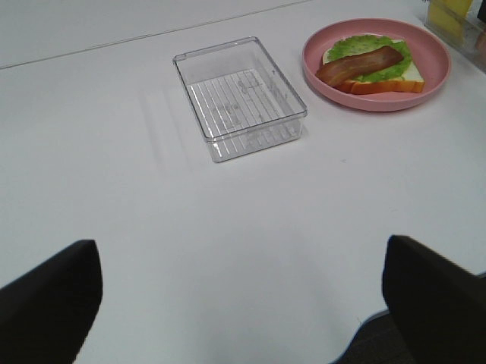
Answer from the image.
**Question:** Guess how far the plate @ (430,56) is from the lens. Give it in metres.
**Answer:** 0.566 metres from the camera.

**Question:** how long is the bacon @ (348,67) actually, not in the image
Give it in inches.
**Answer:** It's about 4.7 inches long.

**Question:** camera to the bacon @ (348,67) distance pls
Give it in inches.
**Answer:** The depth is 21.0 inches.

